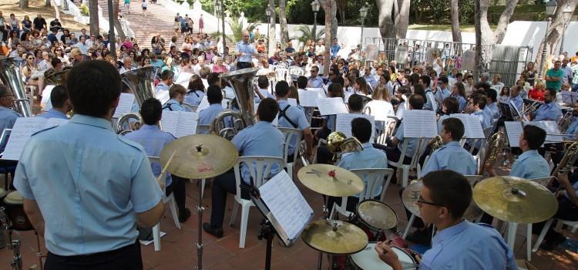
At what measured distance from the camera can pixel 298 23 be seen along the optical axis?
122 ft

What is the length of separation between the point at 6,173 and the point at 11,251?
3.49ft

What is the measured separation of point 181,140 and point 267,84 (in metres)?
4.52

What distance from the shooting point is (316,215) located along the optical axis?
16.3 feet

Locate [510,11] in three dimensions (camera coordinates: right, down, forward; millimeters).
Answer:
(10657, -5913, 20344)

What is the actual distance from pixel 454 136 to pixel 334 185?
1727mm

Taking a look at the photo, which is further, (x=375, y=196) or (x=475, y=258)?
(x=375, y=196)

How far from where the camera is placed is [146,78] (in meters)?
5.62

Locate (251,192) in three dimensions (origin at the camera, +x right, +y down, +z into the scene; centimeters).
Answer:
(-22, 33, 245)

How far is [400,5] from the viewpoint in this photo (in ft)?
70.5

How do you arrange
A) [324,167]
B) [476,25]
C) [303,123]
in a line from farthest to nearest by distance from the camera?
[476,25] → [303,123] → [324,167]

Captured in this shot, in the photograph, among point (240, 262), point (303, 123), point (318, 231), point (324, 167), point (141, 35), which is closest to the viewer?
point (318, 231)

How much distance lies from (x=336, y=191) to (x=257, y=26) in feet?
99.5

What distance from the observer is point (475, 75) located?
10.2 meters

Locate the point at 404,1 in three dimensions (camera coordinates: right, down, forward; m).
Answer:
(5.58, -6.43, 20.47)

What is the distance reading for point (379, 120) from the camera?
6.67 meters

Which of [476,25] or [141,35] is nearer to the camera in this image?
[476,25]

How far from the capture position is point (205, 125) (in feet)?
18.3

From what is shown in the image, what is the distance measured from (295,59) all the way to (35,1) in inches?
905

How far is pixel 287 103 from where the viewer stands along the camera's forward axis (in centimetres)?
590

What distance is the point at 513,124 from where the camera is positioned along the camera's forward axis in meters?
5.36

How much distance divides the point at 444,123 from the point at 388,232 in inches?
58.4

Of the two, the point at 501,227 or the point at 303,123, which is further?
the point at 303,123
